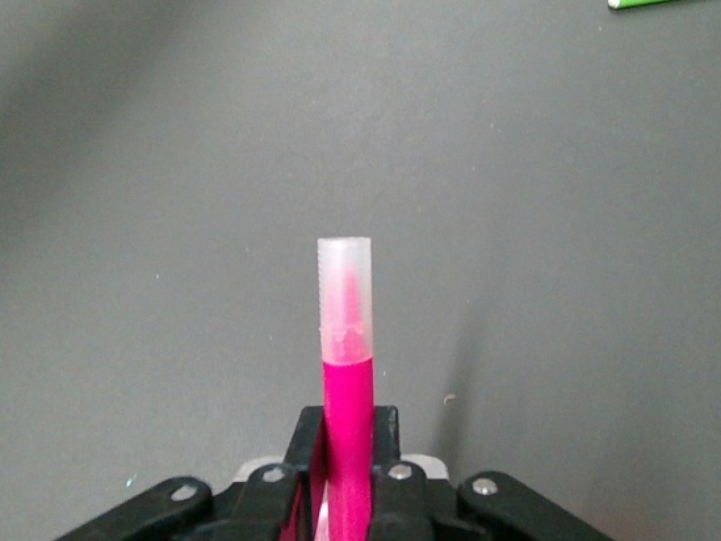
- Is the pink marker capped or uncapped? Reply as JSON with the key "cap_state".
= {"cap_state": "capped"}
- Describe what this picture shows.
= A black gripper holds a bright pink marker with a clear cap above a plain grey surface, with the end of a green object visible in the top right corner.
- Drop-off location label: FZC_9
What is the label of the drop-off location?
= The drop-off location label is FZC_9.
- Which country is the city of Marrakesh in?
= Marrakesh is in Morocco.
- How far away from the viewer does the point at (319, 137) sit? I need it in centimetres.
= 43.3
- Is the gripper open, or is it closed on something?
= Closed on something
